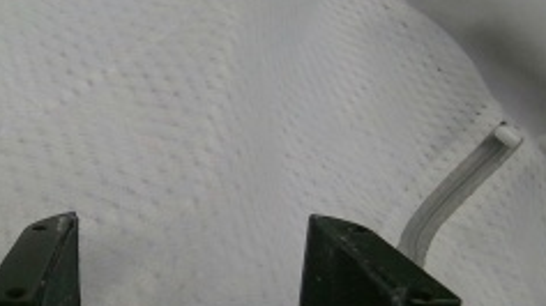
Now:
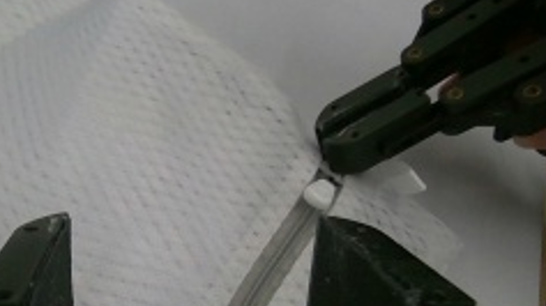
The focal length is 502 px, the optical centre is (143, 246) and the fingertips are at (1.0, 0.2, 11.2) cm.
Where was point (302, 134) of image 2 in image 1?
[490, 91]
